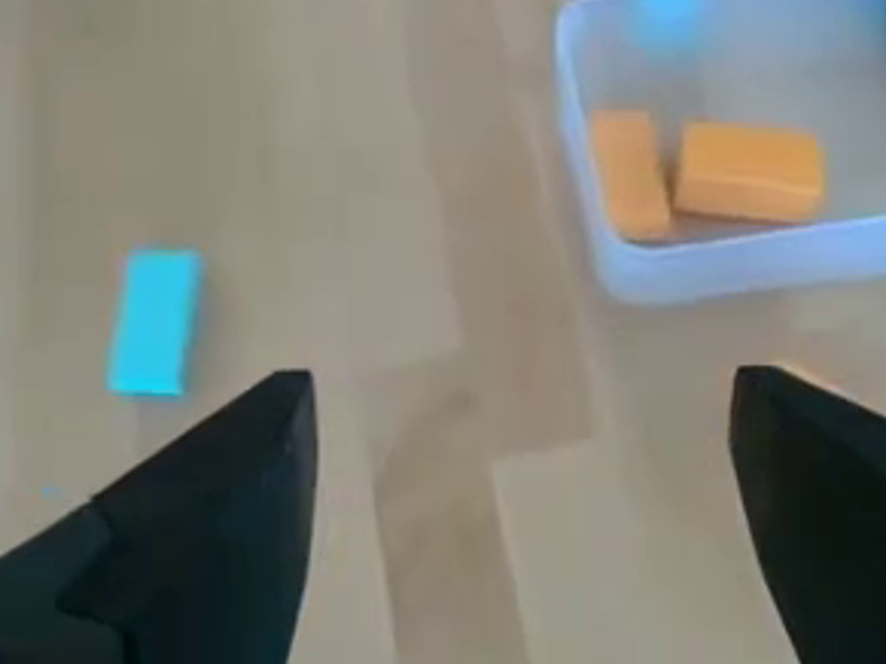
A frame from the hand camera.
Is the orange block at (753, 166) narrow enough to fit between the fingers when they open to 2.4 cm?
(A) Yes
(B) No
B
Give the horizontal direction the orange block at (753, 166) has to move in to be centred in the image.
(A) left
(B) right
A
